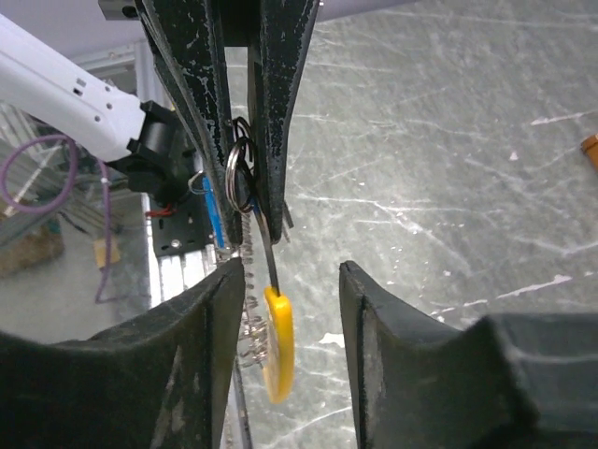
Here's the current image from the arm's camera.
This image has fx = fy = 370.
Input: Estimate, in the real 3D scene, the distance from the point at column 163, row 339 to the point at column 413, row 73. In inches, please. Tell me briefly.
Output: My estimate is 23.8 inches.
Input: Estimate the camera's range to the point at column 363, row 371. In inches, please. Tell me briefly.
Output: Around 3.9 inches.
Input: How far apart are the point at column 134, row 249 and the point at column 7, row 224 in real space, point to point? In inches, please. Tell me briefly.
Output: About 9.2 inches.
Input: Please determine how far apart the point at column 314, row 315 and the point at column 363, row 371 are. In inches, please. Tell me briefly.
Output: About 14.6 inches, straight-line.
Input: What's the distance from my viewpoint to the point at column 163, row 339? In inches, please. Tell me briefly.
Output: Estimated at 2.8 inches.
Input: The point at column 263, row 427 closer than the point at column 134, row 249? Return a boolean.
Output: true
